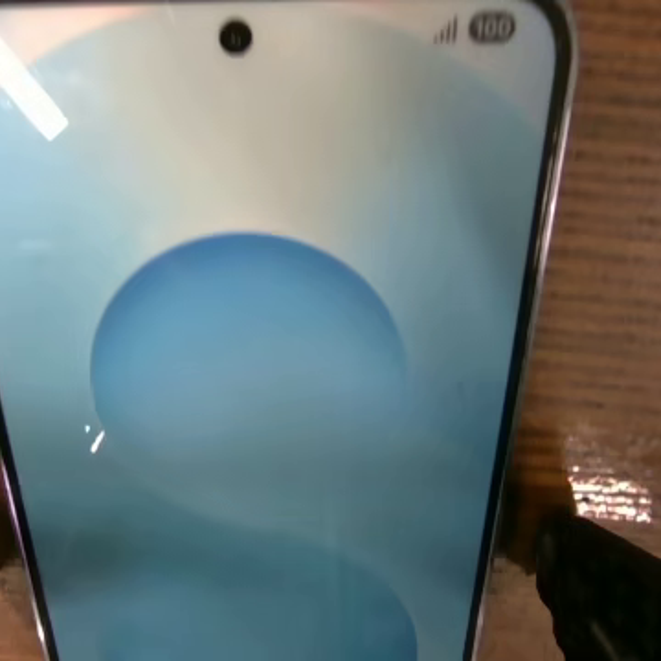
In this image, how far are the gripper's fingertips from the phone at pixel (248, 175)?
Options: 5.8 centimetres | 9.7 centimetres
5.8 centimetres

